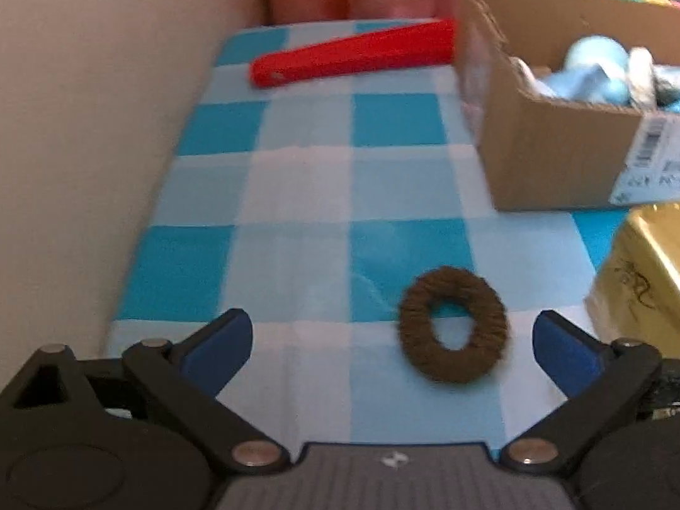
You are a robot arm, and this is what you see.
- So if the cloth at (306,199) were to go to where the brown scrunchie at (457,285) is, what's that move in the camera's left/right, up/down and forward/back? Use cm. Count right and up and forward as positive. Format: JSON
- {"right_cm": 7.0, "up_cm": -3.5, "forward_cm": -4.5}
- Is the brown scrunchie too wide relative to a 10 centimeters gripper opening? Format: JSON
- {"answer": false}
